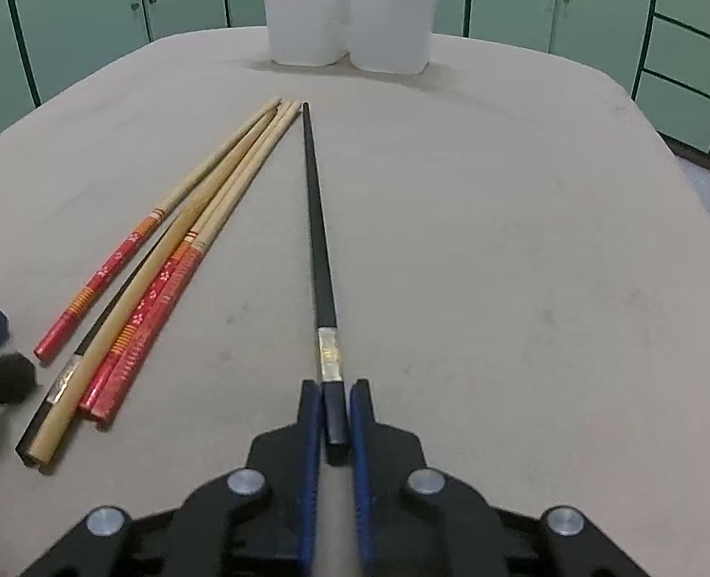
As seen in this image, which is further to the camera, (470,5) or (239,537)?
(470,5)

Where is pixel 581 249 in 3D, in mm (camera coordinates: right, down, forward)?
(101, -17, 182)

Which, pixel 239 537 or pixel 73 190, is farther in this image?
pixel 73 190

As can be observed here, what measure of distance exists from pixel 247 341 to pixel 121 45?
1.655m

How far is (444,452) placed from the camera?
0.119 meters

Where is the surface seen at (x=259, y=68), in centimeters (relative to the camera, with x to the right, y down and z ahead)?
(-8.4, -19.7, 36.3)

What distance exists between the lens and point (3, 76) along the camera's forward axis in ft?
3.223

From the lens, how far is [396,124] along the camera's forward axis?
266mm

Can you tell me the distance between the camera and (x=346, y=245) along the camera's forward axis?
0.182 metres

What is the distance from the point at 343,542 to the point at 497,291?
10.5 cm

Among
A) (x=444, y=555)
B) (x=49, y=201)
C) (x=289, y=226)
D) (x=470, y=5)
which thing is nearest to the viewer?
(x=444, y=555)

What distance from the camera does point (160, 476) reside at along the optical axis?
0.111m

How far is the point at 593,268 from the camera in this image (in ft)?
0.569

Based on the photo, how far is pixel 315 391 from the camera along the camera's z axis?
0.398 ft

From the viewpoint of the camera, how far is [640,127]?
0.971 ft

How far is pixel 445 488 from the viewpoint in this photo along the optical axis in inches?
3.09

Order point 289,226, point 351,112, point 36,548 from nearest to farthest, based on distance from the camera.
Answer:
1. point 36,548
2. point 289,226
3. point 351,112

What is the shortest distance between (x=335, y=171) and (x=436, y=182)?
0.169 feet

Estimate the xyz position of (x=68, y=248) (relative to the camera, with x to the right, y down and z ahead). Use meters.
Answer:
(-0.135, -0.019, 0.183)

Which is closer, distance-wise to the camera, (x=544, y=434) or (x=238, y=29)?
(x=544, y=434)

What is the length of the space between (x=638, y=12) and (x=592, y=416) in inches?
68.84

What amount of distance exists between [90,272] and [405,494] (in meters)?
0.161

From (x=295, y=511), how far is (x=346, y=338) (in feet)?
0.255
